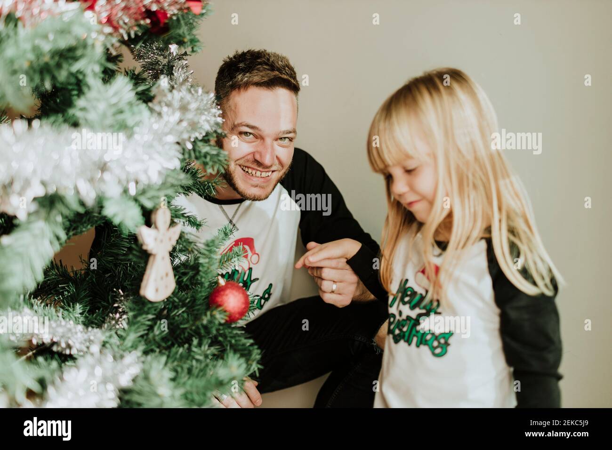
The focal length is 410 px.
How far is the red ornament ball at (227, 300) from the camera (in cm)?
69.6
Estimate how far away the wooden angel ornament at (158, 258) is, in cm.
64.4
